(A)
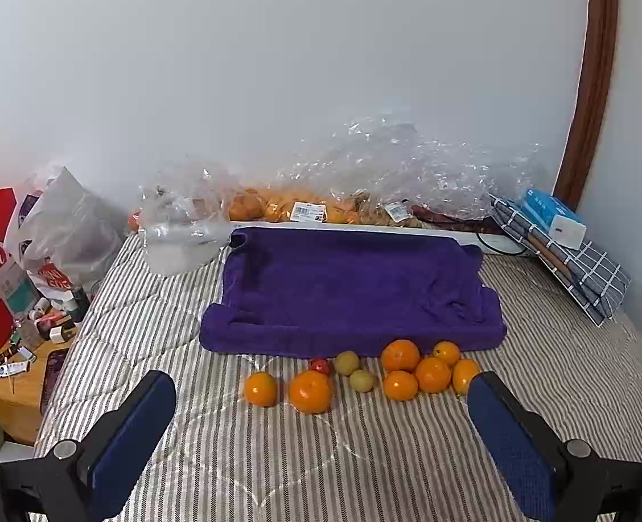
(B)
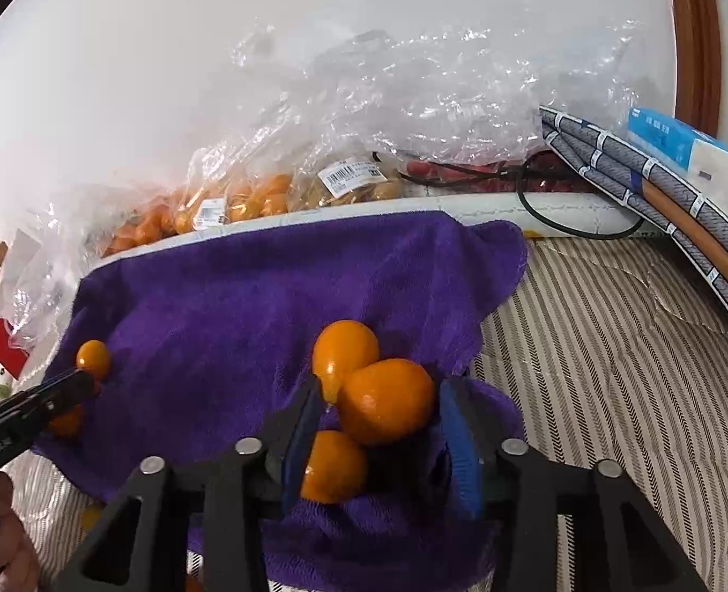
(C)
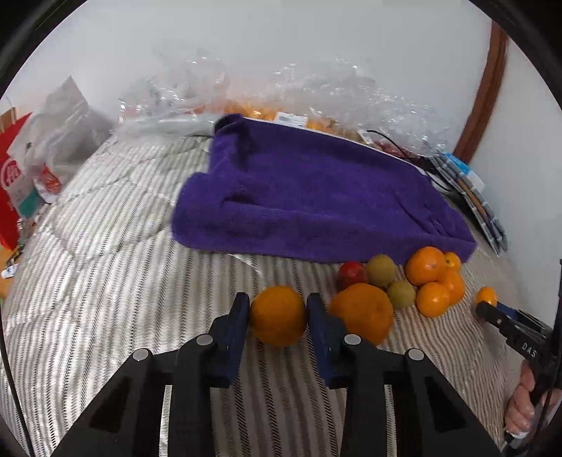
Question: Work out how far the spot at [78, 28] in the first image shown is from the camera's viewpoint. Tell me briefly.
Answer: About 16.8 inches.

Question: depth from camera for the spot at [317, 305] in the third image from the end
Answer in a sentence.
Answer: I'd say 17.3 inches.

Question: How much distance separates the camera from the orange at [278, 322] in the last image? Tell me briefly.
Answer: Roughly 4.1 inches.

